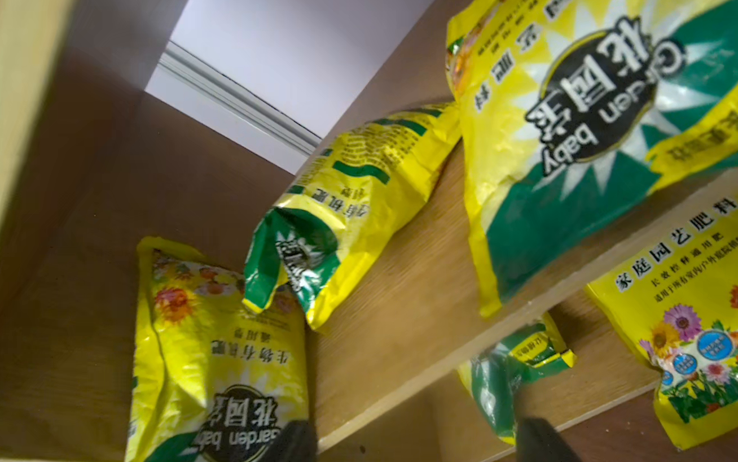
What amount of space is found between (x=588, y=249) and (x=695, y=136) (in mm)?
41

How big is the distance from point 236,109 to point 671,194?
22.25 inches

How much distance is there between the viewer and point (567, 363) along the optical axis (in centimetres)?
24.3

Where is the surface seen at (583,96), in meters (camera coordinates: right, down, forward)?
(0.067, -0.039, 0.113)

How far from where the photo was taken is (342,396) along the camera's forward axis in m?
0.20

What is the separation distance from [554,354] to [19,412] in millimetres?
281

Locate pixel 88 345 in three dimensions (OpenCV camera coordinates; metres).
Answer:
(-0.141, 0.054, 0.202)

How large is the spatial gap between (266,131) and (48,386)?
18.37 inches

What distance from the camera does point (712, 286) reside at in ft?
0.63

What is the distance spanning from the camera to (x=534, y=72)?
4.95 inches

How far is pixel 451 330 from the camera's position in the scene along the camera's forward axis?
0.516 ft

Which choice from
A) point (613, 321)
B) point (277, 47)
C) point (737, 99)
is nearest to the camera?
point (737, 99)

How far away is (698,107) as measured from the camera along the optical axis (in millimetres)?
92

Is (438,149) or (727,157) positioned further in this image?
(438,149)

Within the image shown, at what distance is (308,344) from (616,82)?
20.3cm

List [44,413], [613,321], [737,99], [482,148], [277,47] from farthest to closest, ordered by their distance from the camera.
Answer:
[277,47]
[613,321]
[44,413]
[482,148]
[737,99]

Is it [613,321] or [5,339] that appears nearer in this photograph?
[5,339]

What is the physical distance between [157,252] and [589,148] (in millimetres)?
225

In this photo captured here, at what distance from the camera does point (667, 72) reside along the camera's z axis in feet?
0.32

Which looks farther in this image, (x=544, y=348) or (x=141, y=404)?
(x=544, y=348)

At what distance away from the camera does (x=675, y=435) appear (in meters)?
0.20

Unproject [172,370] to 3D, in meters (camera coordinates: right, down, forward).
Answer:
(-0.094, 0.063, 0.191)

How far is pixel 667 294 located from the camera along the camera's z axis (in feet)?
0.68
